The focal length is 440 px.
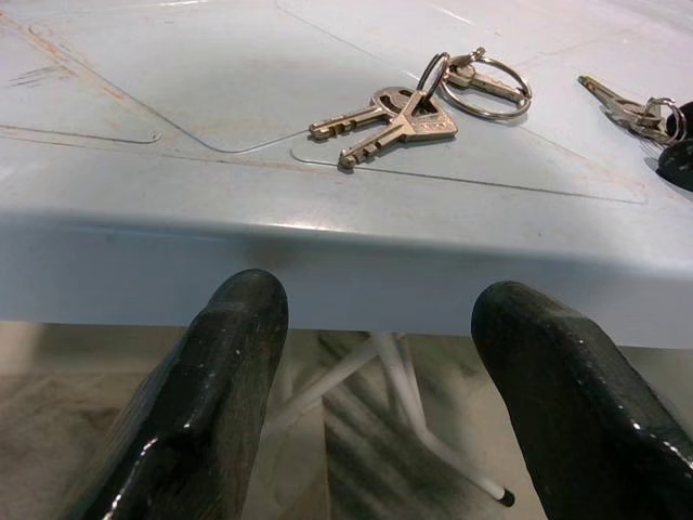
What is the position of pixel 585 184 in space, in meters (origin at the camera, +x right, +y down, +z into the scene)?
(0.086, -0.026, 0.162)

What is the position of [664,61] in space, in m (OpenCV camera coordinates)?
(0.215, -0.133, 0.301)

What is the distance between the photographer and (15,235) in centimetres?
10.2

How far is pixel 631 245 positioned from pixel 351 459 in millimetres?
780

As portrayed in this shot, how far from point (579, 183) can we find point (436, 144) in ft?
0.18

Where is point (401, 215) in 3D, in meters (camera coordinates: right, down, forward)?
(0.014, -0.012, 0.127)

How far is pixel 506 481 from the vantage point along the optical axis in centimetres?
83.3

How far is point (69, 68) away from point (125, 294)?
0.09 metres

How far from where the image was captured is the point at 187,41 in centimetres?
17.7

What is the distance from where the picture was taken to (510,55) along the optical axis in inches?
9.63

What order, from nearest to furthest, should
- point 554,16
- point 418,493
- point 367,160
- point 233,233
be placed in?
point 233,233
point 367,160
point 554,16
point 418,493

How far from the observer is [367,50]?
20.8 cm

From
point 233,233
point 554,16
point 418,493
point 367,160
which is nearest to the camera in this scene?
point 233,233

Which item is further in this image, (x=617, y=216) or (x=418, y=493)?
(x=418, y=493)

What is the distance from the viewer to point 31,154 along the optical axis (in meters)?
0.12

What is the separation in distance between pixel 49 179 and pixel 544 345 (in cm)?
11.9

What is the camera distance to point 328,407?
85.8 cm

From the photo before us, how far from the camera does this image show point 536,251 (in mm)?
129

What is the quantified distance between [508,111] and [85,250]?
170 mm

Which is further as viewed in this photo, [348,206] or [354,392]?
[354,392]

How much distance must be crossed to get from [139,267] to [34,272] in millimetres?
25

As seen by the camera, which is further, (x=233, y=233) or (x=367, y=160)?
(x=367, y=160)

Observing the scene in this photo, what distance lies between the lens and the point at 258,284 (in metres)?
0.09
